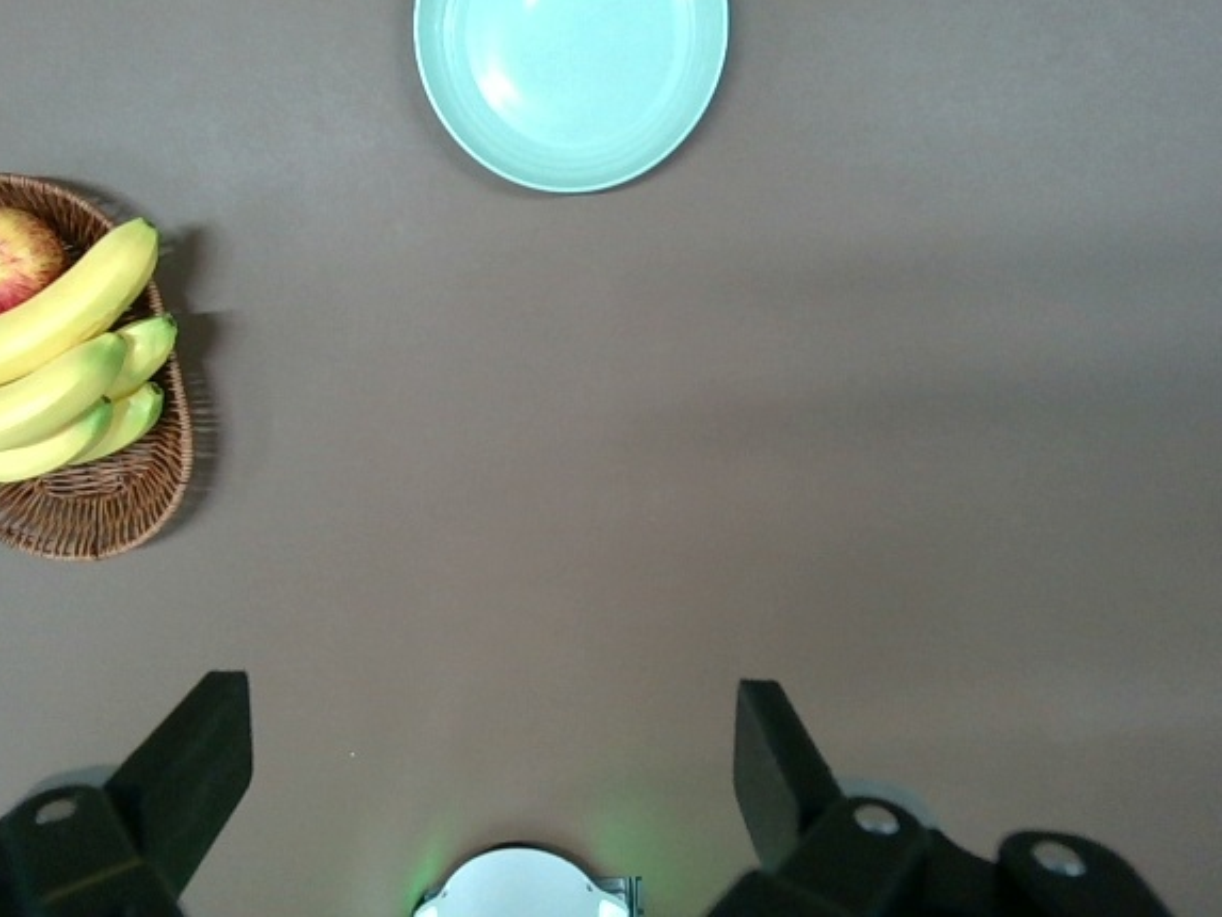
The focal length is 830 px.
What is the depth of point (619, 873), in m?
0.722
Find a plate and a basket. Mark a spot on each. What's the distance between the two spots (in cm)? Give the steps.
Plate: at (572, 33), depth ~ 53.7 cm
Basket: at (73, 512), depth ~ 62.1 cm
Offset in the image plane ~ 49.5 cm
Depth offset = 62.1 - 53.7 = 8.4 cm
Distance = sqrt(offset in the image plane**2 + depth offset**2) = sqrt(49.5**2 + 8.4**2) = 50.2 cm
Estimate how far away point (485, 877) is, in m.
0.702
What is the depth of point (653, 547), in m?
0.637
